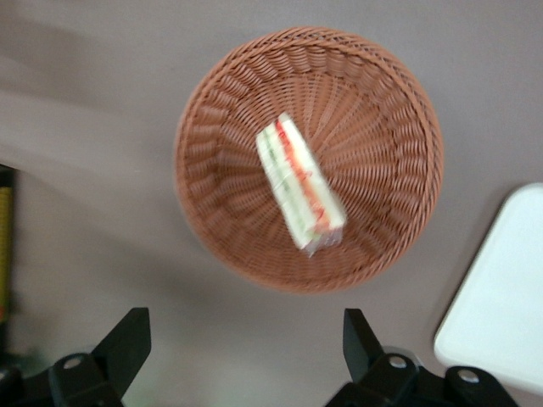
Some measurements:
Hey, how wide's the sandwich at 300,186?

~5.0 cm

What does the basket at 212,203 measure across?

~28.3 cm

